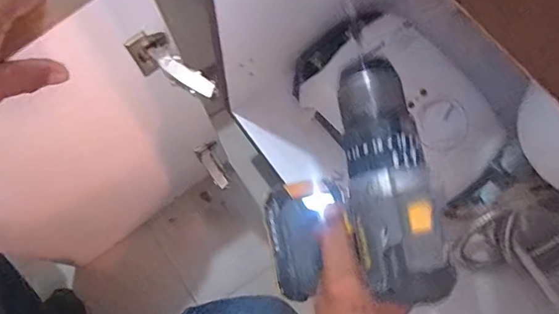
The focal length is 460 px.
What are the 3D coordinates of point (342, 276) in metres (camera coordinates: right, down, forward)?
(0.042, 0.082, 0.315)

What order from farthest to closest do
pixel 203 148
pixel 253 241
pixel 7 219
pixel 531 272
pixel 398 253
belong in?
pixel 253 241, pixel 203 148, pixel 531 272, pixel 7 219, pixel 398 253

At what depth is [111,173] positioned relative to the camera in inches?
23.80

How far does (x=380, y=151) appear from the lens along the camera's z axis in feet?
0.95

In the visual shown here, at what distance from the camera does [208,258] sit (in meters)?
0.82

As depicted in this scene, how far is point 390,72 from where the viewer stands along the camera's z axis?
30.9 cm

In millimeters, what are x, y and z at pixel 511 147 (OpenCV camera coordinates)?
(308, -11, 647)

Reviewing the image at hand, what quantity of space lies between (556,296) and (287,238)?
0.36m

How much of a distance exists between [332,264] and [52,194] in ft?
1.30

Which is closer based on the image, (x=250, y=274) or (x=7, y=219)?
(x=7, y=219)

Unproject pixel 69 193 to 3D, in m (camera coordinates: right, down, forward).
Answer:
(-0.272, 0.048, 0.576)

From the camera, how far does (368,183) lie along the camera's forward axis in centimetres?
29.1

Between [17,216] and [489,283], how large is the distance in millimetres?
599

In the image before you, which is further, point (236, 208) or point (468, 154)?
point (236, 208)

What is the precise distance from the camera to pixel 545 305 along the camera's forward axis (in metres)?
0.57

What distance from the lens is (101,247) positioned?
0.76m

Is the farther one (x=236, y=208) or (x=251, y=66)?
(x=236, y=208)

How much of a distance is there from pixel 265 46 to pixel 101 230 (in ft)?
1.26

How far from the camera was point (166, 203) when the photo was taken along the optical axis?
0.82 m

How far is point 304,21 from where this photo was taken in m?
0.58

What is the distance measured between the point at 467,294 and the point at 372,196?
1.338 ft

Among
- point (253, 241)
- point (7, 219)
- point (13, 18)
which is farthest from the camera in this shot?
point (253, 241)

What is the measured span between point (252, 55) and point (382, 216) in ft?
1.20
